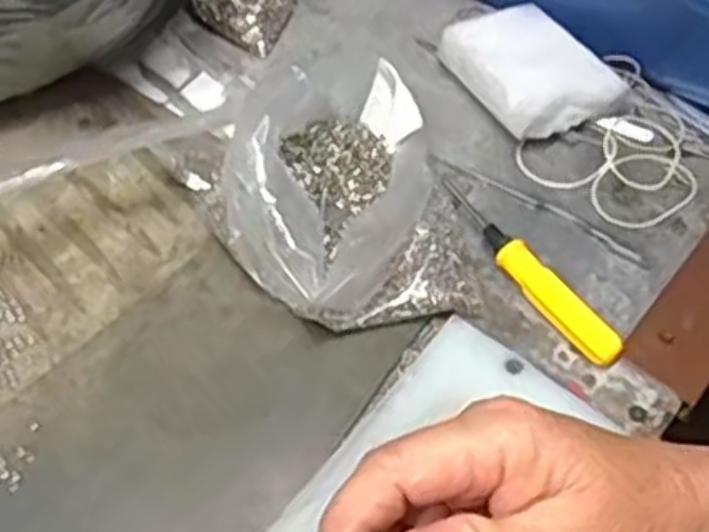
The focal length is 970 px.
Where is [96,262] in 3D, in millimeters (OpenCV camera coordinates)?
(-118, -2, 440)

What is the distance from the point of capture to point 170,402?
401mm

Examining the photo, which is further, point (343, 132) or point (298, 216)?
point (343, 132)

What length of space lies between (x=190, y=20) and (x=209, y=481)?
27.2 centimetres

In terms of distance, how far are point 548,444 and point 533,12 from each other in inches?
12.51

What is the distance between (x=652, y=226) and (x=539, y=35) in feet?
0.400

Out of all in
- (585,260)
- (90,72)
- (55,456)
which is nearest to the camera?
(55,456)

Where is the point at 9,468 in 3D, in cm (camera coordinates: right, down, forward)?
(-13.7, 8.0, 38.1)

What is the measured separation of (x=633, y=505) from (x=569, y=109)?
261 mm

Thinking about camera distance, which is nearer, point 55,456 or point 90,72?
point 55,456

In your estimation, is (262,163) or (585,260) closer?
(262,163)

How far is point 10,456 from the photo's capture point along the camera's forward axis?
384mm

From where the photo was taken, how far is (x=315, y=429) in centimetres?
39.3

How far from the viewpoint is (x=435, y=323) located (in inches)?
16.87

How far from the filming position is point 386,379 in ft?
1.344

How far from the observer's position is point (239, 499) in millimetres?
377

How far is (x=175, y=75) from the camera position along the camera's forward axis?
505 mm

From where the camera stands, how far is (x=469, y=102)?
0.505 metres

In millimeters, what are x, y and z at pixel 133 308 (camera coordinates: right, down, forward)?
(-98, 19, 427)

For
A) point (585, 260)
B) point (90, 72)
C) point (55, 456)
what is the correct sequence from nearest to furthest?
point (55, 456) < point (585, 260) < point (90, 72)

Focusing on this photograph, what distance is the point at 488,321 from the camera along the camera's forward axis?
42.9cm

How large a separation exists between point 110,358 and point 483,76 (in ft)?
0.754

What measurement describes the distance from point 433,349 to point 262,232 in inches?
3.48
